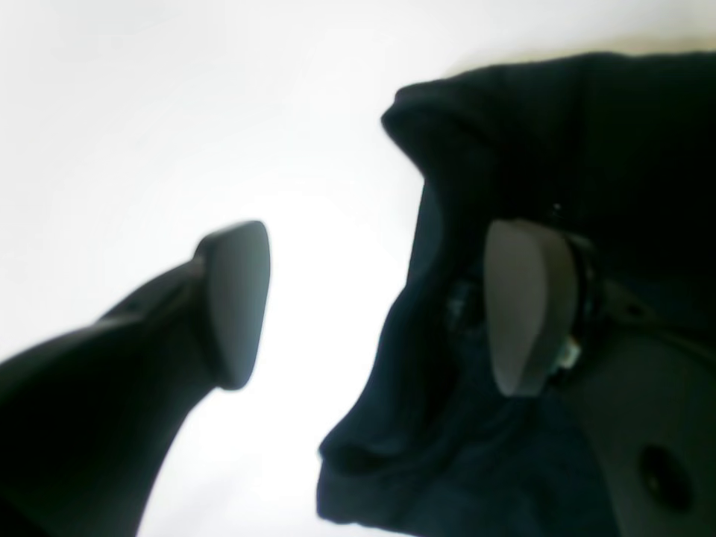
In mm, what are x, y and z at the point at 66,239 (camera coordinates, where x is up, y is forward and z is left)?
(19, 268, 185)

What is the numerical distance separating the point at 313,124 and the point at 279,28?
4.6 cm

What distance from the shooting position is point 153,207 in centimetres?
22.9

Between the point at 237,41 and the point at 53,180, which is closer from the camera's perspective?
the point at 237,41

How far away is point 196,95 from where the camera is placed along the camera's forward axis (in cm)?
20.6

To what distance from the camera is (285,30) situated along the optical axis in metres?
0.182

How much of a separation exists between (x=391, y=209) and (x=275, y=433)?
13.1 centimetres

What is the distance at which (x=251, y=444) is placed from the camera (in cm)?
22.0

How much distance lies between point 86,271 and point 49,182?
63 millimetres

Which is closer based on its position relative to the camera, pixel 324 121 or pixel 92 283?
pixel 324 121

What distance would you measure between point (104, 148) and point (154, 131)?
42mm

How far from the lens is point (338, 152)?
177 mm

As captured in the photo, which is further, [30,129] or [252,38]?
[30,129]

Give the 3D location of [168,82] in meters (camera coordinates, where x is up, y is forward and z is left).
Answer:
(0.095, 0.214, 0.096)

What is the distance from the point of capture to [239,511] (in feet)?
0.752

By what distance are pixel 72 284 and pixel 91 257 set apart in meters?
0.028

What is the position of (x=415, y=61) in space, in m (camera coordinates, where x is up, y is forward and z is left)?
(0.082, 0.161, -0.023)

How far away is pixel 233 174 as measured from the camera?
203 millimetres

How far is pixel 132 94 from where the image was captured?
8.89 inches

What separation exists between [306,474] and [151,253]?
0.148m

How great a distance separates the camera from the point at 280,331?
0.665 ft
